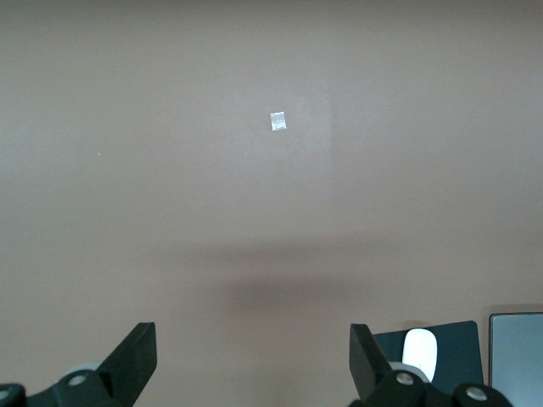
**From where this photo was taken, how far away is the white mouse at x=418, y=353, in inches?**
23.3 in

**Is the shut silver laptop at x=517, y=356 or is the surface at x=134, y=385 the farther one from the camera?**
the shut silver laptop at x=517, y=356

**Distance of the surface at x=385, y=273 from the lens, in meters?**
0.593 m

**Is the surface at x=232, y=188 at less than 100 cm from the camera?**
yes

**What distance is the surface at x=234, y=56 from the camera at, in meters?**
0.556 m

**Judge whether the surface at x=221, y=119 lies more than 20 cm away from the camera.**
yes

